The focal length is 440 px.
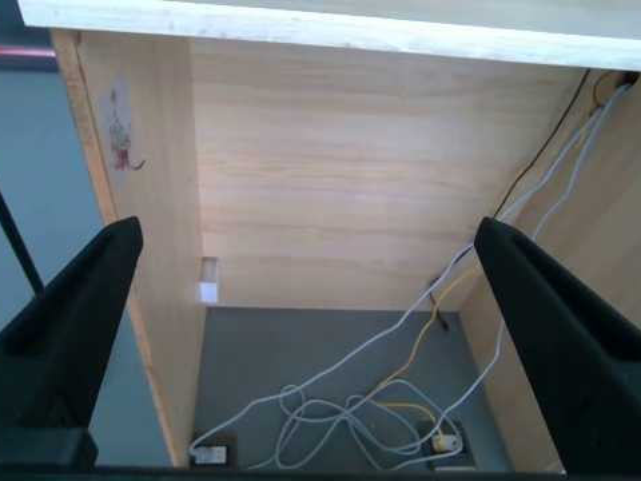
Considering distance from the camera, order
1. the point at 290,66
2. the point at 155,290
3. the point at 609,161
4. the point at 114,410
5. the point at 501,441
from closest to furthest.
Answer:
the point at 155,290 → the point at 290,66 → the point at 609,161 → the point at 114,410 → the point at 501,441

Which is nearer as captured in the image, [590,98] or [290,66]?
[290,66]

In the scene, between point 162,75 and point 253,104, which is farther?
point 253,104

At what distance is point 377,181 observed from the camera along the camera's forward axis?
94.8 cm

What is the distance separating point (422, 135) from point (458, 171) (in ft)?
0.42

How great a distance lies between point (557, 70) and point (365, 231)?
0.47m

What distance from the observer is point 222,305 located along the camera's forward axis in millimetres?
1161

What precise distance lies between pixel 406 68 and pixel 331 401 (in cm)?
73.7

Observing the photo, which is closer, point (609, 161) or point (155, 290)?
point (155, 290)

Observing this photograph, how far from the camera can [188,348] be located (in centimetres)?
83.6

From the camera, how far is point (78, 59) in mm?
270

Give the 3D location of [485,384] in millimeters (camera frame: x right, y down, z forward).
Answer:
(412, 365, 1163)

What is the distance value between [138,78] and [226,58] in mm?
354

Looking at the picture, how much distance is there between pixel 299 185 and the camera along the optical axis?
3.051ft

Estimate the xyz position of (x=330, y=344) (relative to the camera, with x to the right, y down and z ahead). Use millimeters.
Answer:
(25, 273, 1161)

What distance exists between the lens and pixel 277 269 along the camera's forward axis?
1.10m

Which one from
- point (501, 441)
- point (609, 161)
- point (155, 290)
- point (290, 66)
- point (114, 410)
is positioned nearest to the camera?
point (155, 290)

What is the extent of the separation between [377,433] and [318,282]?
37.7 cm

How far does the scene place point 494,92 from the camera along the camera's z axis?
2.764 feet

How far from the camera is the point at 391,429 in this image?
104.9 centimetres

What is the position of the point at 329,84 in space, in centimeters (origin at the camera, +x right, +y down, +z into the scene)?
(1.4, -26.5, 79.0)

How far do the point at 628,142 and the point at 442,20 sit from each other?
2.269ft

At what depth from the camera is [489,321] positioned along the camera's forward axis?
1.16 meters
